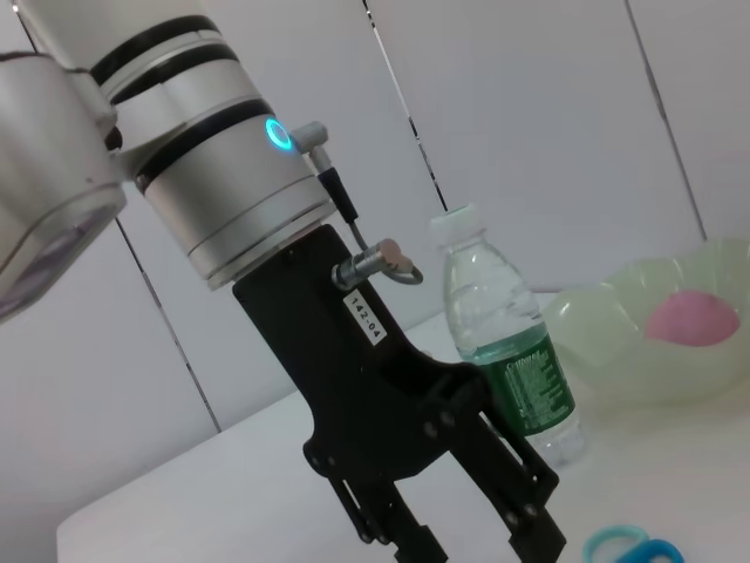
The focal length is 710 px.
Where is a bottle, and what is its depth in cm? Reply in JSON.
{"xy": [496, 323], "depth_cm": 44.5}
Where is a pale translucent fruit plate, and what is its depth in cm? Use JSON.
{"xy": [598, 323], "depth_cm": 61.0}
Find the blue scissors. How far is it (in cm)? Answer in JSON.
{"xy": [631, 533], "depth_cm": 36.4}
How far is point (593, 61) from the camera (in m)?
0.666
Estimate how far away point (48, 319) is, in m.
0.796
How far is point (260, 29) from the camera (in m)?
0.875
